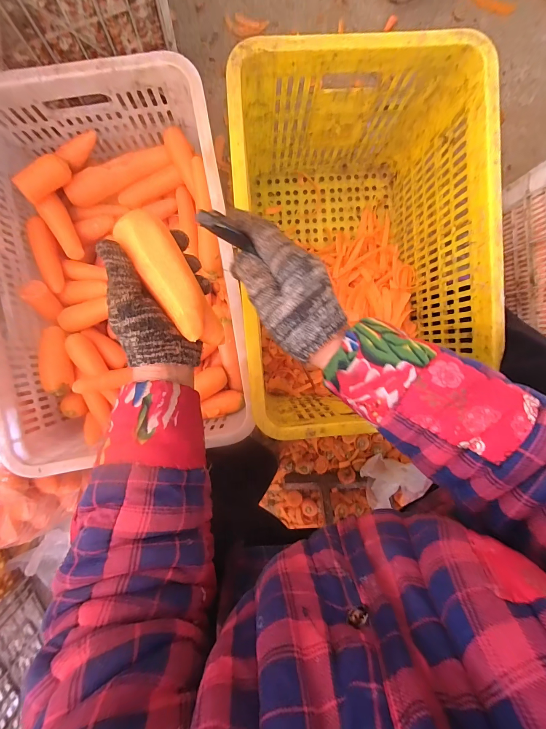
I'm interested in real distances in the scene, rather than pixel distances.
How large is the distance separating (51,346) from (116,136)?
0.365 metres

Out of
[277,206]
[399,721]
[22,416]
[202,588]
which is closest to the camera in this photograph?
[399,721]

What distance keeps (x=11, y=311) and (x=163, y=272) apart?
0.380 metres

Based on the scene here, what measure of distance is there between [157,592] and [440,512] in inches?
12.08

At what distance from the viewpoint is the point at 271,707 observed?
14.4cm

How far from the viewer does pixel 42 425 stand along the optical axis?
19.20 inches

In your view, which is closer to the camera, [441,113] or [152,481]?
[152,481]

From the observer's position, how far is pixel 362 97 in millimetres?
486

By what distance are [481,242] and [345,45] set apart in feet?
1.043

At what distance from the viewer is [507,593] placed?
0.156m

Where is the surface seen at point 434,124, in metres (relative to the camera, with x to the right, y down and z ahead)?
(0.278, -0.412, 0.530)

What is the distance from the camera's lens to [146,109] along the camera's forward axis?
1.542 ft

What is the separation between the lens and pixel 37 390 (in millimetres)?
491

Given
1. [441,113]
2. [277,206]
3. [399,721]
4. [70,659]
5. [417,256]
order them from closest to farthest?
[399,721]
[70,659]
[441,113]
[417,256]
[277,206]

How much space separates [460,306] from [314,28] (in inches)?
27.85

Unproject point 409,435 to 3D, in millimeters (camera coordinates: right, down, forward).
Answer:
(107, 55, 241)

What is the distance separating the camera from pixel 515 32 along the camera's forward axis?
697 mm

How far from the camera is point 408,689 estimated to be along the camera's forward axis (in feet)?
0.462

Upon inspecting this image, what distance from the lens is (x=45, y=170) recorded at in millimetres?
480

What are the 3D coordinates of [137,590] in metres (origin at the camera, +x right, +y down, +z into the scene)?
(-0.098, 0.164, 0.224)

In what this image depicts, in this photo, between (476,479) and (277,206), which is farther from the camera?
(277,206)

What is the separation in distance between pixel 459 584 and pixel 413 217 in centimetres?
63.5

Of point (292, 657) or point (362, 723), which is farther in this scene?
point (292, 657)
